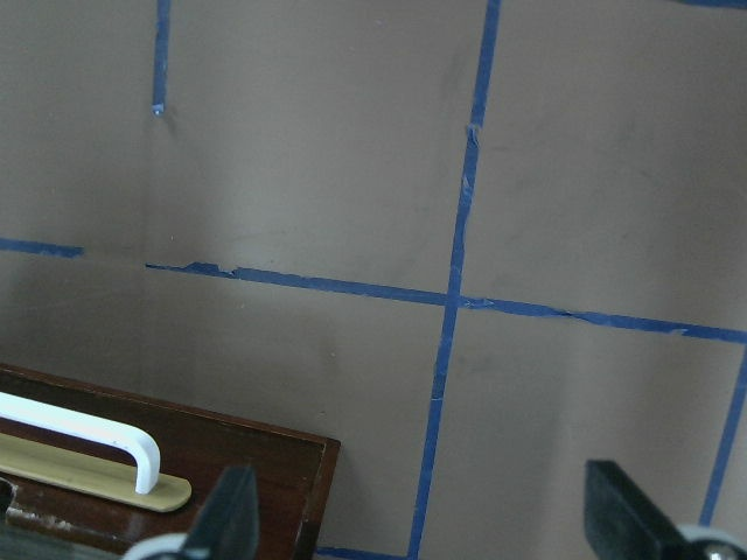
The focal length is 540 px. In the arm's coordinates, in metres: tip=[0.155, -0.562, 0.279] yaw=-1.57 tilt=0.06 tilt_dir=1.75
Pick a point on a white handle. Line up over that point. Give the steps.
White handle: at (128, 438)
Spot straight below the gripper: (411, 310)
Offset right in the image ≈ -0.152 m
Offset up in the image ≈ -0.038 m
Image right, in the arm's axes = (cos(yaw), sin(yaw)) = (cos(-1.57), sin(-1.57)) = (0.001, -1.000)
Image up, in the arm's axes = (-sin(yaw), cos(yaw)) = (1.000, 0.001)
Move = offset right × image right + offset up × image up = -0.152 × (0.001, -1.000) + (-0.038) × (1.000, 0.001) = (-0.038, 0.152) m
New position = tip + move = (0.155, -0.562) + (-0.038, 0.152) = (0.117, -0.410) m
Length of the move = √((-0.038)² + 0.152²) = 0.157 m
Lined up already (within 0.02 m)? 0.157 ≥ 0.02, so no
